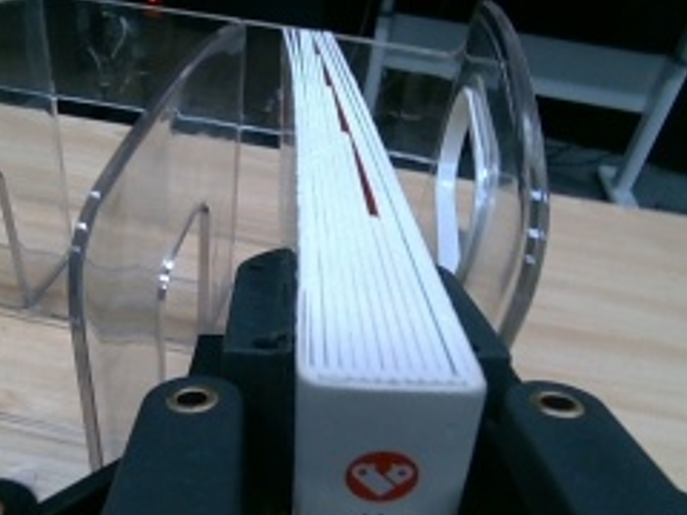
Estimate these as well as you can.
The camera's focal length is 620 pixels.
how far apart the spot at pixel (x=602, y=90) and the spot at pixel (x=548, y=273)
Measure in metres. Digits only. 1.525
What's the camera's distance to the spot at pixel (x=602, y=90)? Measure in metres. Digits only. 1.690
camera to the spot at pixel (x=419, y=72) distance pls
Measure in metres. Digits only. 0.217
Could you tell me how far apart the spot at pixel (x=12, y=393) and the spot at pixel (x=602, y=444) really are? Measure in metres. Digits only. 0.223
depth of the spot at pixel (x=645, y=58)
Measure in metres. Digits only. 1.639
Could you work out the distance between the spot at pixel (x=419, y=72) and the spot at pixel (x=665, y=459)? Measure in metres. Digits only. 0.176
